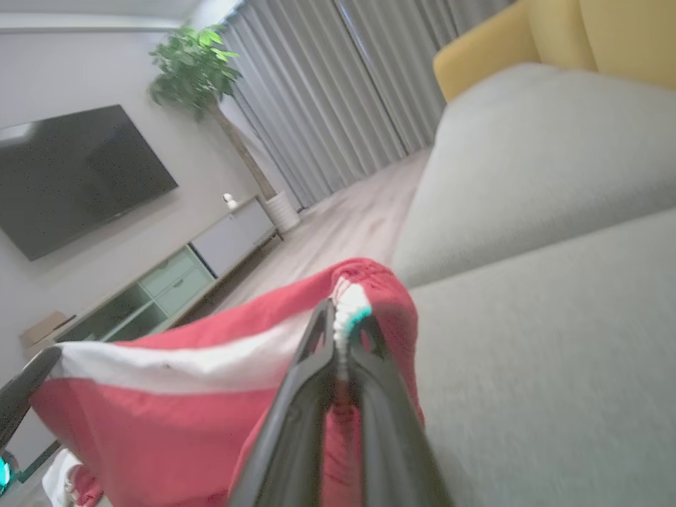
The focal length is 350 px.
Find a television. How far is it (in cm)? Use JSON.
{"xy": [55, 173], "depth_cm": 206.6}
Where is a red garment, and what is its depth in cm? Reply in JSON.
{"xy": [153, 403], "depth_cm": 19.6}
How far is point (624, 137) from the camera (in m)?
0.504
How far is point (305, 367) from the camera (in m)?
0.079
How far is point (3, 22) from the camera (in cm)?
207.5
